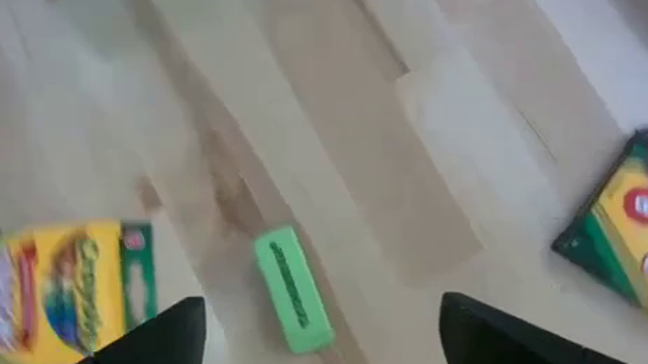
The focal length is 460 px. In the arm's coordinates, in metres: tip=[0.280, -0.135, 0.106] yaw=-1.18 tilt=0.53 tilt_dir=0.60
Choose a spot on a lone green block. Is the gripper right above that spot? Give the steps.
Lone green block: at (291, 286)
Where the gripper would land: (339, 316)
Offset right in the picture ≈ -0.021 m
Offset up in the picture ≈ 0.014 m
Picture right, in the arm's axes = (cos(yaw), sin(yaw)) = (cos(-1.18), sin(-1.18)) = (0.381, -0.925)
Picture up, in the arm's axes = (-sin(yaw), cos(yaw)) = (0.925, 0.381)
Move = offset right × picture right + offset up × picture up = -0.021 × (0.381, -0.925) + 0.014 × (0.925, 0.381) = (0.005, 0.025) m
New position = tip + move = (0.280, -0.135) + (0.005, 0.025) = (0.285, -0.110) m
Distance to move = √(0.005² + 0.025²) = 0.025 m
Lined up (within 0.02 m)? 0.025 ≥ 0.02, so no
